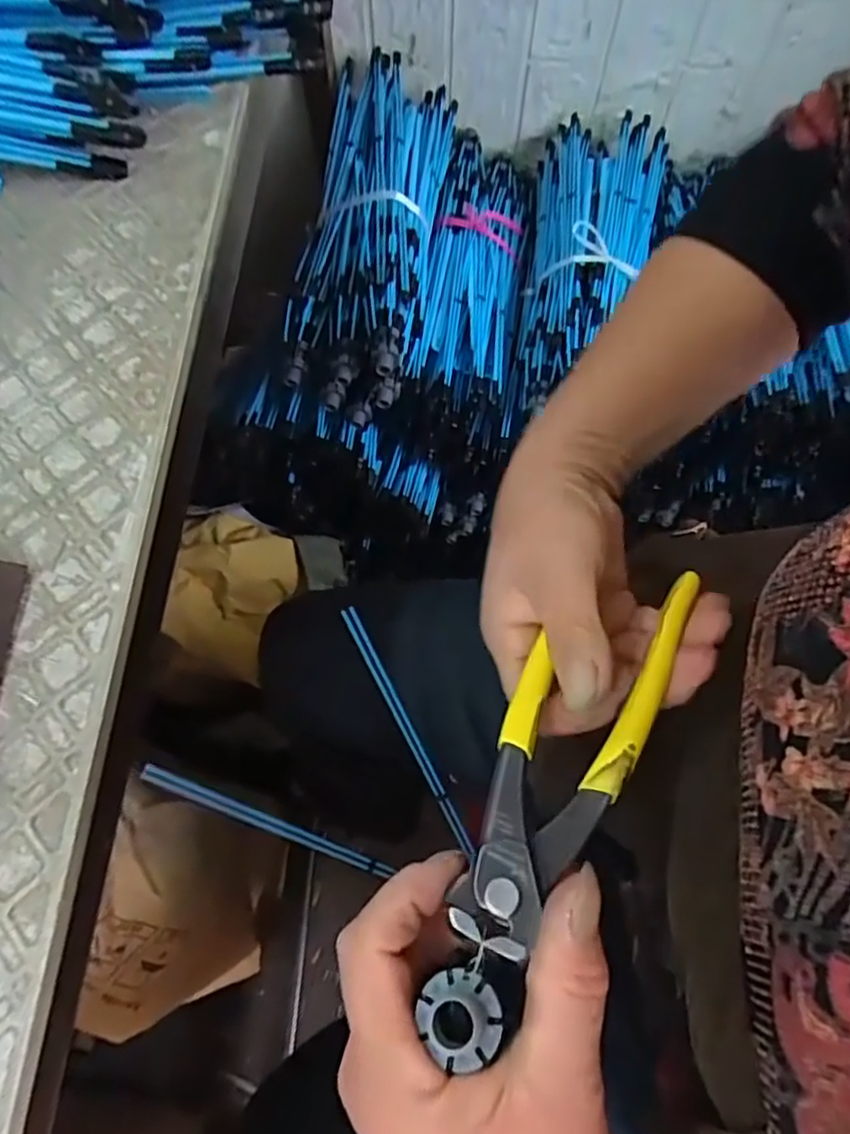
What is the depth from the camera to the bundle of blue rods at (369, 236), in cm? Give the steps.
Edge pixels: (383, 52), (295, 421)
Real size across the view ≈ 36.8 cm
Size in pixels = sqrt((383 - 295)^2 + (421 - 52)^2) = 379 px
Focal length ≈ 670 px
Depth = focal length * real size / size in pixels = 670 * 36.8 / 379 = 65.1 cm
